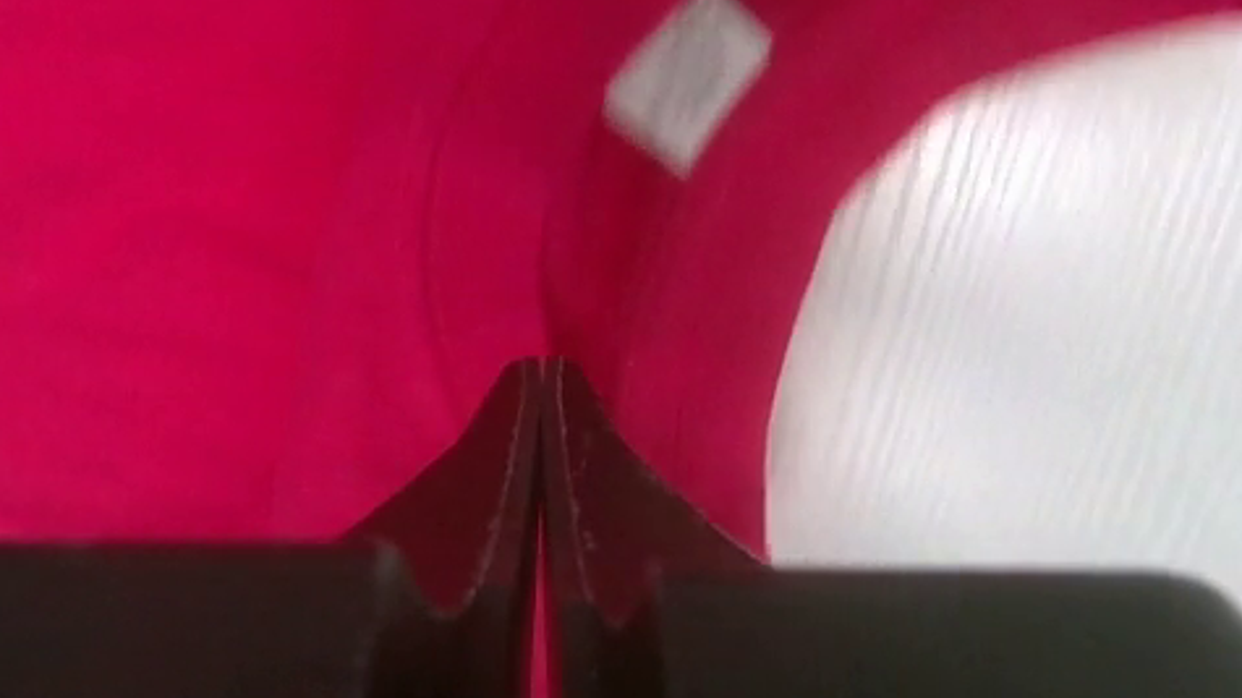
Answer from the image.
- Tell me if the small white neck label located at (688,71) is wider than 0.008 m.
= Yes.
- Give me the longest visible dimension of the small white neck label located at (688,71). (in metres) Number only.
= 0.030
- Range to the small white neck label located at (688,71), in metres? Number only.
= 0.179
